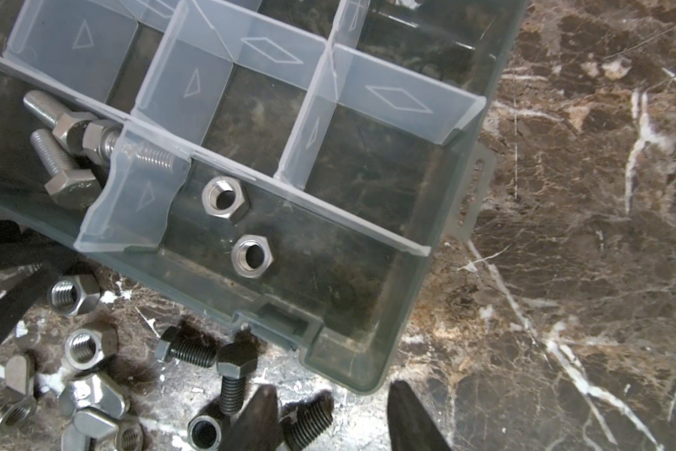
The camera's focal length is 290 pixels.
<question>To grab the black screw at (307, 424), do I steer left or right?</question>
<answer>To reach the black screw at (307, 424), the hand has to go left.</answer>
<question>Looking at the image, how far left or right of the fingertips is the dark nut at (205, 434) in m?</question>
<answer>The lateral offset of the dark nut at (205, 434) from the gripper fingertips is 0.076 m to the left.</answer>
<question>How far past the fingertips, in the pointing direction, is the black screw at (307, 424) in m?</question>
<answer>The along-axis distance from the fingertips to the black screw at (307, 424) works out to 0.040 m.</answer>
